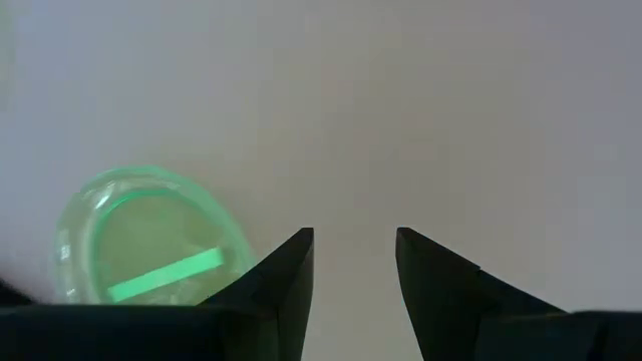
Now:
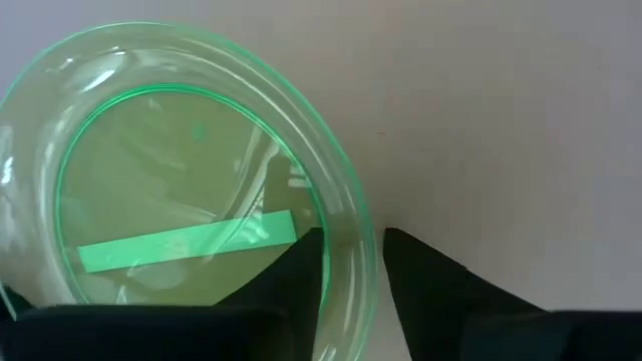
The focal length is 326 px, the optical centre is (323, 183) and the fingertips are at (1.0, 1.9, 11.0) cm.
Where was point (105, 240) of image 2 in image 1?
[122, 284]
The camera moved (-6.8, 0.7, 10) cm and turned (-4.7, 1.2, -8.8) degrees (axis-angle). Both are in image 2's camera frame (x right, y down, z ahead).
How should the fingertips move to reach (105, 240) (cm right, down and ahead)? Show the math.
Match in image 1: (122, 284)
Lens distortion: small
With the camera's turn undone = (122, 284) rotated by (4.7, -1.2, 8.8) degrees = (105, 225)
Parallax in y = 225 - 240 = -15 px
Pixels from centre = 225 - 183 = 42 px
Depth = (focal length * move down - pixels from centre * move ahead) / parallax = (326 * 0.7 - 42 * 10) / (-15) = (228.2 - 420) / (-15) = -191.8 / (-15) = 12.8 cm
Right of the camera = (x - centre x) * depth / focal length = (105 - 323) * 12.8 / 326 = -8.6 cm
Down from the camera = (y - centre y) * depth / focal length = (240 - 183) * 12.8 / 326 = 2.2 cm
From the fingertips = (right, down, depth) - fingertips = (-8.6, 2.2, 12.8) - (1.0, 1.9, 11.0) = (-9.6, 0.3, 1.8) cm
Would the fingertips close on that exact spot? no
